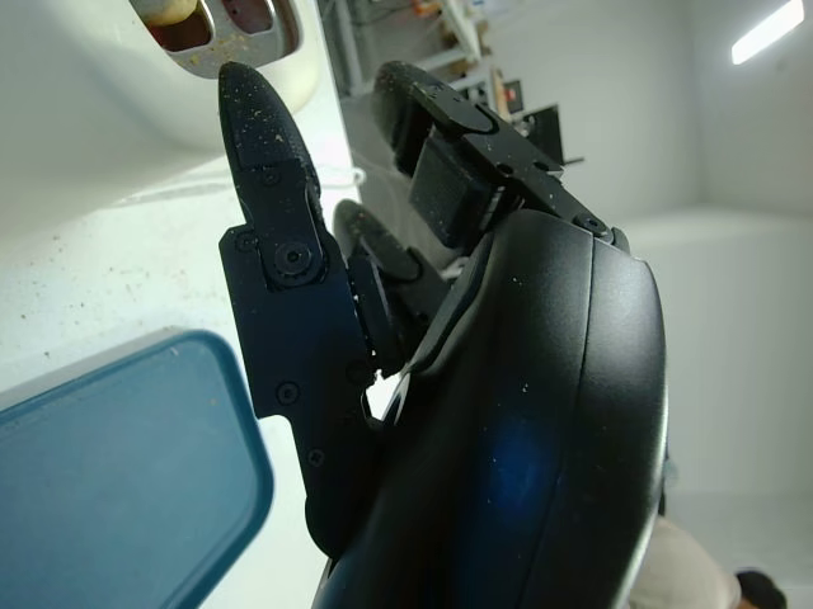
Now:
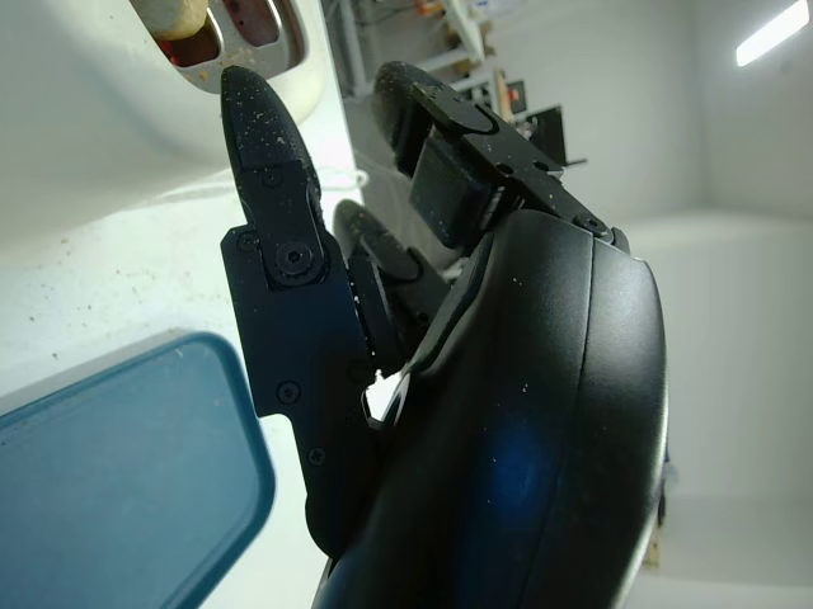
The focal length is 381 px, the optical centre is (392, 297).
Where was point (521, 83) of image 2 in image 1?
[518, 82]
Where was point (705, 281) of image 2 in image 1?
[703, 278]
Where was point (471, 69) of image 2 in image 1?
[468, 68]
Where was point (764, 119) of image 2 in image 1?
[760, 117]
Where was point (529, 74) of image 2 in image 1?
[525, 73]
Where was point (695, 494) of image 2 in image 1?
[695, 491]
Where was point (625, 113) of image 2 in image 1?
[622, 112]
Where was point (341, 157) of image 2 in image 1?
[338, 157]
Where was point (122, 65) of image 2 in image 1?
[109, 46]
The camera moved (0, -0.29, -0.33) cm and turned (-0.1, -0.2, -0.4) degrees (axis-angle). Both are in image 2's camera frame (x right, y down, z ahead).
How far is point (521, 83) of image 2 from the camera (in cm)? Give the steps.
In image 1: (518, 82)
Lens distortion: small
With the camera's turn undone = (518, 82) rotated by (0.1, 0.2, 0.4) degrees = (521, 82)
Parallax in y = 82 − 83 = -1 px, too small to triangulate
Depth ≈ 314.1 cm
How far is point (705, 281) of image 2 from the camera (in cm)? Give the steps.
In image 1: (703, 278)
Lens distortion: small
With the camera's turn undone = (703, 278) rotated by (0.1, 0.2, 0.4) degrees = (705, 279)
Parallax in y = 279 − 281 = -2 px, too small to triangulate
Depth ≈ 255.8 cm
